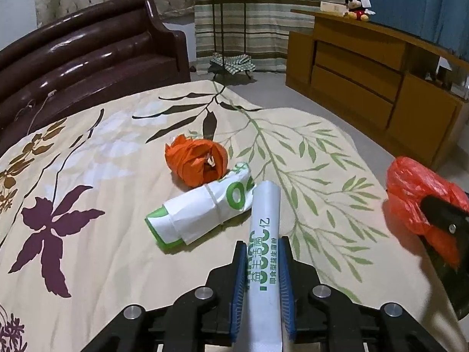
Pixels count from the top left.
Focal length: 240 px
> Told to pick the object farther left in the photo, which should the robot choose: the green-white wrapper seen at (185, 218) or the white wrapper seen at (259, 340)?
the green-white wrapper
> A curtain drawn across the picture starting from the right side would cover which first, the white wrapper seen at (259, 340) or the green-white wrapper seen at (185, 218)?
the white wrapper
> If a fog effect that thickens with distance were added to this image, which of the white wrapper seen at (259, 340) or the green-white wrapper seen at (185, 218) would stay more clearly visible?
the white wrapper
